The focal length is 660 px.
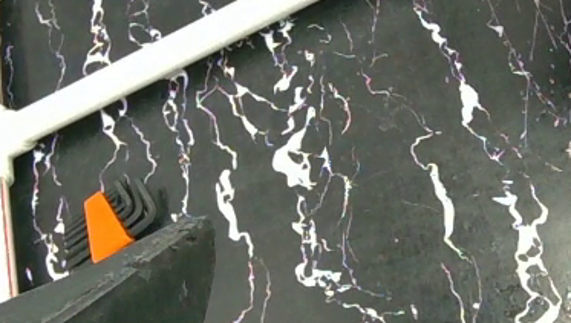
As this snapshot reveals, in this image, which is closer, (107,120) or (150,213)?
(150,213)

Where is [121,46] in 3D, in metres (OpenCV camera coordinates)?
(-0.128, -0.093, 0.568)

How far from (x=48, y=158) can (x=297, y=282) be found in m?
0.25

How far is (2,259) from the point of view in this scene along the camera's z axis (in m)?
0.52

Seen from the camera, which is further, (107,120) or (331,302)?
(107,120)

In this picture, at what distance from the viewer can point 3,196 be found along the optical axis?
54.8 centimetres

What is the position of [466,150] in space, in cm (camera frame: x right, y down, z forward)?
(11.2, -0.7, 39.7)

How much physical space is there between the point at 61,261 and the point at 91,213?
0.141 feet

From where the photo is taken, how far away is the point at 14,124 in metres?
0.56

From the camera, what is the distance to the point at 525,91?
15.40 inches

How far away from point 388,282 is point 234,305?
0.10 m

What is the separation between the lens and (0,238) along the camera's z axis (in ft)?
1.72

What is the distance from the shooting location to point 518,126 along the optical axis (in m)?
0.39

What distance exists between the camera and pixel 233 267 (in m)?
0.45

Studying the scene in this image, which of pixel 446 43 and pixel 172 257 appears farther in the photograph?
pixel 446 43

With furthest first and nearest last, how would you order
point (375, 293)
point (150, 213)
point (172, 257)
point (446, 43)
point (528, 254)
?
point (150, 213), point (446, 43), point (375, 293), point (528, 254), point (172, 257)

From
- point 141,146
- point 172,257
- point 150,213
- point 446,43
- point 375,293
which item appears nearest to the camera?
point 172,257

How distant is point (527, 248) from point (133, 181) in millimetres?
286

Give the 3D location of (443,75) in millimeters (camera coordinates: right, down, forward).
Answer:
(103, -56, 422)

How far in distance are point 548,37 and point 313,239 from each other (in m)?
0.20

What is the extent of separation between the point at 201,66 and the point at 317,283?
19.8 cm

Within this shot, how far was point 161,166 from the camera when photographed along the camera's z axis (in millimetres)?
507

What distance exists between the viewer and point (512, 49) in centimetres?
40.4
